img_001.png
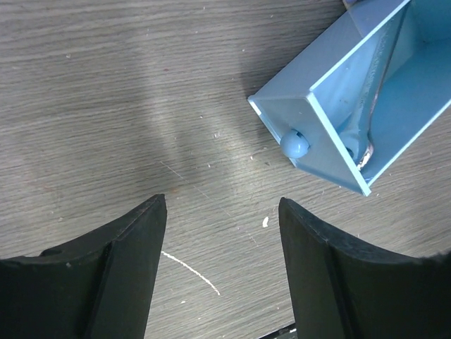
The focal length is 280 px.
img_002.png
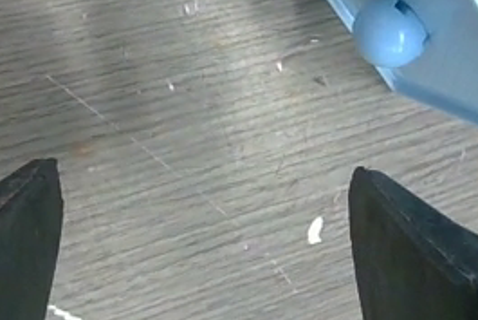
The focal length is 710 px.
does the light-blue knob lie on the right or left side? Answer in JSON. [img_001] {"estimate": "right"}
